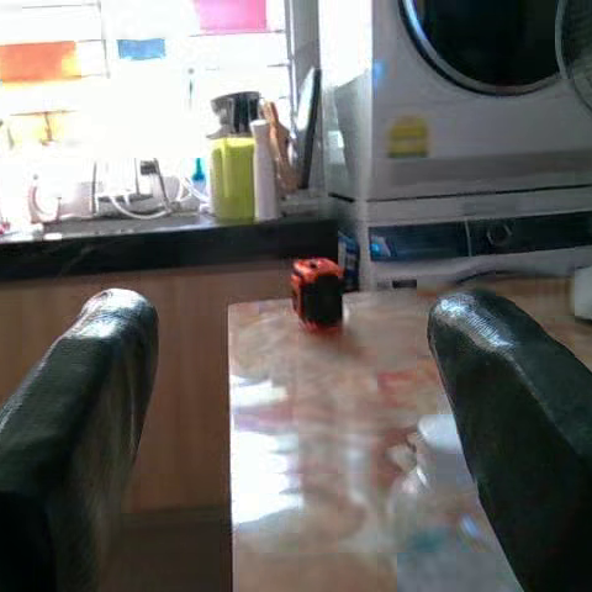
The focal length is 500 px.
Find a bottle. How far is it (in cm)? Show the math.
Location: (265, 200)
Endpoints: (263, 120), (267, 219)
Apparent span = √((267 − 263)² + (219 − 120)²) = 99 px
Real span ≈ 21.8 cm
Distance = focal length × real span ÷ apparent span = 500 × 21.8 ÷ 99 = 110.1 cm
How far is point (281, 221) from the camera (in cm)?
113.0
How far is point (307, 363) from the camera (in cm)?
59.7
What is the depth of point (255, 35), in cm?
132.5
